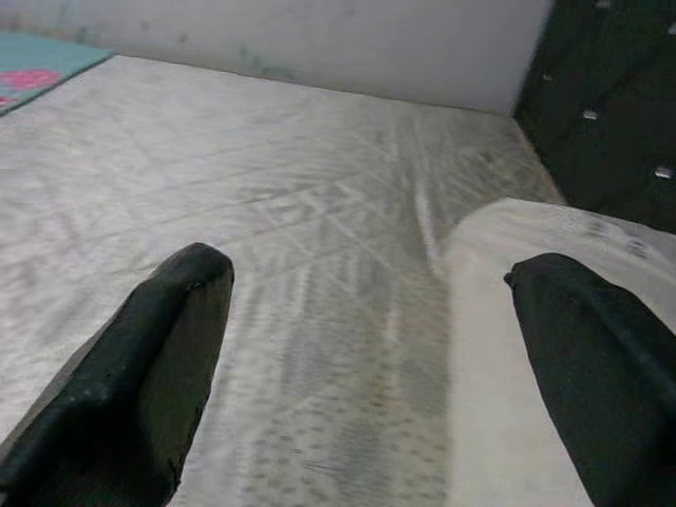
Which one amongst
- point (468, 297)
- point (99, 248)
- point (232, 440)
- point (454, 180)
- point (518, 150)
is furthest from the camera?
point (518, 150)

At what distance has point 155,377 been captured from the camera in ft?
0.202

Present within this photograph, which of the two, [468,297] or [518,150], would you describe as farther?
[518,150]

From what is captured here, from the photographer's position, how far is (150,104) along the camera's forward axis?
106.3 centimetres

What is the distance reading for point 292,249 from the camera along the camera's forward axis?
2.296ft

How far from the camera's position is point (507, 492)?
0.335m

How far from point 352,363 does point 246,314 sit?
0.157 m

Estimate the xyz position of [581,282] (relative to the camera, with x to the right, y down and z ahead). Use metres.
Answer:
(0.046, 0.006, 0.082)

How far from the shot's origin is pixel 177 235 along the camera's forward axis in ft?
2.267

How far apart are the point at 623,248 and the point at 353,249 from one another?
14.85 inches

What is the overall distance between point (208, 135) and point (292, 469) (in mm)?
759

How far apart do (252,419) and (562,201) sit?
0.785 m

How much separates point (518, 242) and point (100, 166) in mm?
749

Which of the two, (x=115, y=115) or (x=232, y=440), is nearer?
(x=232, y=440)

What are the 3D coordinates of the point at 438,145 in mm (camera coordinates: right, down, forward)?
(245, -260, 1073)

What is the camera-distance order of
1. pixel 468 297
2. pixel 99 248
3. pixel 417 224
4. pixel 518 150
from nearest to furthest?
pixel 468 297
pixel 99 248
pixel 417 224
pixel 518 150

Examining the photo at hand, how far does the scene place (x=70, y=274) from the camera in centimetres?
59.8

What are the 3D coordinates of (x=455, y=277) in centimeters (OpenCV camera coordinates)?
(15.8, 3.7, 59.0)

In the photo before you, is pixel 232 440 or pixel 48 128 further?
pixel 48 128

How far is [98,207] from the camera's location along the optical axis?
2.364 ft

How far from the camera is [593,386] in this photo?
0.073 meters

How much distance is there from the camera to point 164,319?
0.067 meters

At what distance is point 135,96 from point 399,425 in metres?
1.018
